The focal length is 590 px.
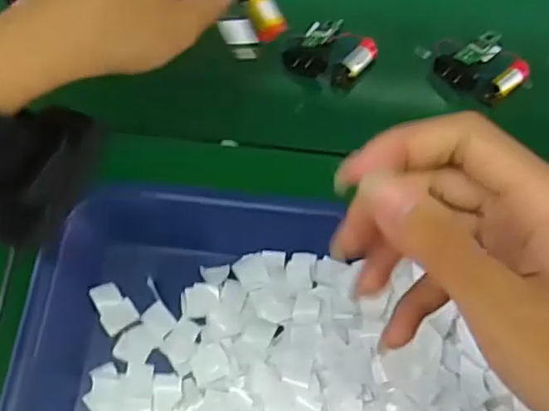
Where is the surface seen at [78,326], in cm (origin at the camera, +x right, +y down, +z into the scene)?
(-11.3, 7.0, 33.9)

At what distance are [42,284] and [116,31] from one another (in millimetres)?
154

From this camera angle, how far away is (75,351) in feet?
1.098

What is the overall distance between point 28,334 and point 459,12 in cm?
46.9

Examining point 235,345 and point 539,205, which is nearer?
point 539,205

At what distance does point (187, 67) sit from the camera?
0.507 meters

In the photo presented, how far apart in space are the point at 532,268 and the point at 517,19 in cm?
40.5

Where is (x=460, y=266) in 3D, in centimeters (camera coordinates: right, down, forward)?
(5.9, 1.9, 18.5)

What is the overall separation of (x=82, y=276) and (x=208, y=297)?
0.075 metres

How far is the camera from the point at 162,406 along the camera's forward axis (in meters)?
0.327

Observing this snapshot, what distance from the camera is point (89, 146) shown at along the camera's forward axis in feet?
1.006

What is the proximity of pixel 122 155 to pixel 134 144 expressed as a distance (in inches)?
0.58

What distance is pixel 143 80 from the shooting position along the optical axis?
1.631ft

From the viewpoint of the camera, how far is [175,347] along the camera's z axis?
1.121 ft

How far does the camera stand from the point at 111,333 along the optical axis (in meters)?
0.345

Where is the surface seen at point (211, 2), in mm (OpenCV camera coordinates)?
(-34, -111, 318)

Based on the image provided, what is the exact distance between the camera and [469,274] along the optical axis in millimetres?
184

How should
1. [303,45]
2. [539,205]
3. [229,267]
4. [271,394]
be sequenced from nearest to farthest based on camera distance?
[539,205]
[271,394]
[229,267]
[303,45]

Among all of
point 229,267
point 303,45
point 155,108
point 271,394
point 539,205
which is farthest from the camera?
point 155,108

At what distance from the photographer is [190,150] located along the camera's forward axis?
51.1 cm

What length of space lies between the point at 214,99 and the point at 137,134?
0.244 feet

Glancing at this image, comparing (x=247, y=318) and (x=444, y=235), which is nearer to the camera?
(x=444, y=235)

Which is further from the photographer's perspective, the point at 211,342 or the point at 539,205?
the point at 211,342
